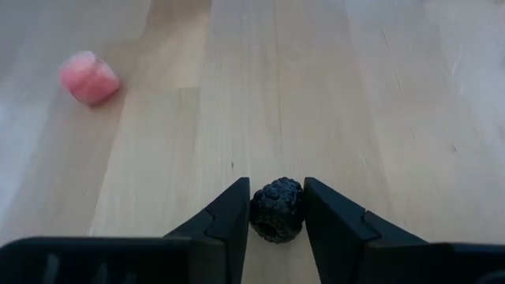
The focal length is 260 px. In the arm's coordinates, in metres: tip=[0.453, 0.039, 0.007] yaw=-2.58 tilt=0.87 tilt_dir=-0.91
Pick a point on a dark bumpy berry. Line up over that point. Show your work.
Dark bumpy berry: at (276, 208)
Where the gripper would land: (278, 189)
Gap right in the image ≈ -0.002 m
Gap up in the image ≈ -0.011 m
Image right, in the arm's axes = (cos(yaw), sin(yaw)) = (cos(-2.58), sin(-2.58)) = (-0.846, -0.533)
Image up, in the arm's axes = (-sin(yaw), cos(yaw)) = (0.533, -0.846)
Move = gap right * image right + gap up * image up = -0.002 * (-0.846, -0.533) + (-0.011) * (0.533, -0.846) = (-0.004, 0.010) m
Target = tip + move = (0.453, 0.039) + (-0.004, 0.010) = (0.449, 0.049) m
Length of the move = sqrt((-0.004)^2 + 0.010^2) = 0.011 m
Already lined up (within 0.02 m)? 0.011 < 0.02, so yes
